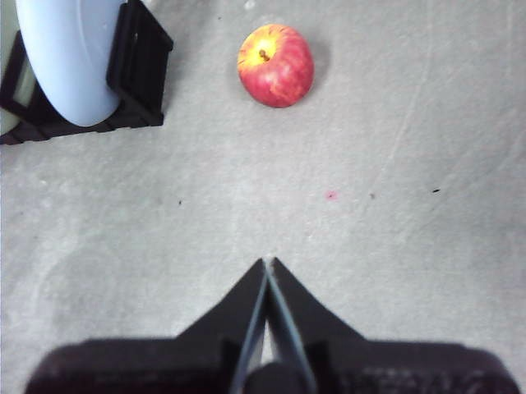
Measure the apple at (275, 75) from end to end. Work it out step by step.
Real span ≈ 7.6 cm
Edges: (275, 24), (275, 106)
Apparent span = 106 - 24 = 82 px
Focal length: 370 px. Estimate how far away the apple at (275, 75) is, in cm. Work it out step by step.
Distance from the camera = focal length × real span / apparent span = 370 × 7.6 / 82 = 34.3 cm
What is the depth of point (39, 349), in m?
0.396
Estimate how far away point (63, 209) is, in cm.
44.4
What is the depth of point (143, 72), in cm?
41.8
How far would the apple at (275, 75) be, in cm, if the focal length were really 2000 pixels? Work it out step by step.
Distance from the camera = focal length × real span / apparent span = 2000 × 7.6 / 82 = 185.4 cm
